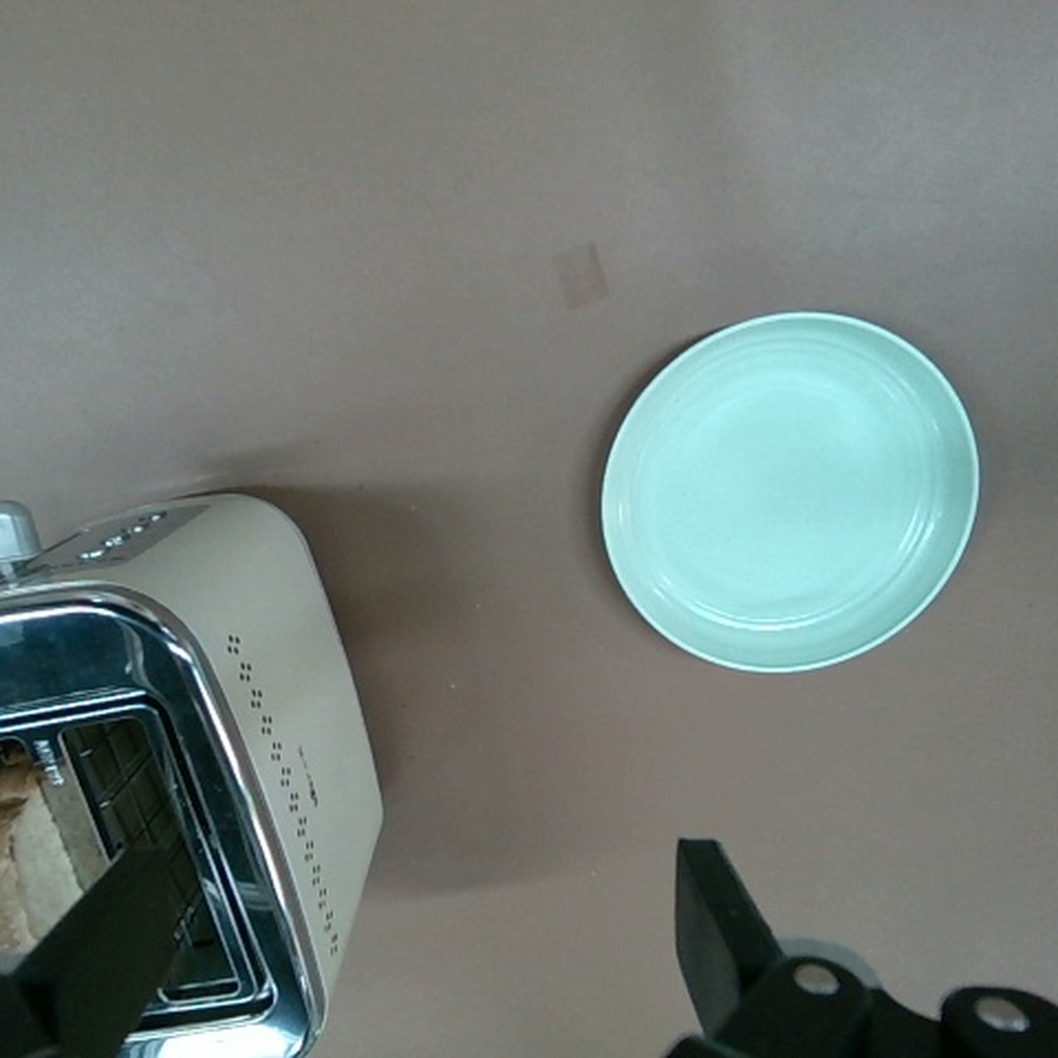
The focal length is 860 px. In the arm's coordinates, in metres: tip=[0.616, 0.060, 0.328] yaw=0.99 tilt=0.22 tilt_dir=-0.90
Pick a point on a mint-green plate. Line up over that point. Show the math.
Mint-green plate: pixel (792, 479)
Where the gripper would land: (504, 474)
Gap right in the picture: about 0.160 m
Gap up in the picture: about -0.003 m
Picture right, in the arm's axes = (cos(yaw), sin(yaw)) = (cos(0.99), sin(0.99)) = (0.549, 0.836)
Picture up, in the arm's axes = (-sin(yaw), cos(yaw)) = (-0.836, 0.549)
Move = gap right * picture right + gap up * picture up = 0.160 * (0.549, 0.836) + (-0.003) * (-0.836, 0.549) = (0.090, 0.132) m
New position = tip + move = (0.616, 0.060) + (0.090, 0.132) = (0.706, 0.192) m
Distance to move = sqrt(0.090^2 + 0.132^2) = 0.160 m
Lined up already (within 0.02 m)? 0.160 >= 0.02, so no
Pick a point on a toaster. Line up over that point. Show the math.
Toaster: pixel (155, 662)
Where the gripper would land: (504, 474)
Gap right in the picture: about -0.128 m
Gap up in the picture: about -0.031 m
Picture right, in the arm's axes = (cos(yaw), sin(yaw)) = (cos(0.99), sin(0.99)) = (0.549, 0.836)
Picture up, in the arm's axes = (-sin(yaw), cos(yaw)) = (-0.836, 0.549)
Move = gap right * picture right + gap up * picture up = -0.128 * (0.549, 0.836) + (-0.031) * (-0.836, 0.549) = (-0.044, -0.124) m
New position = tip + move = (0.616, 0.060) + (-0.044, -0.124) = (0.572, -0.064) m
Distance to move = sqrt((-0.044)^2 + (-0.124)^2) = 0.132 m
Lined up already (within 0.02 m)? 0.132 >= 0.02, so no
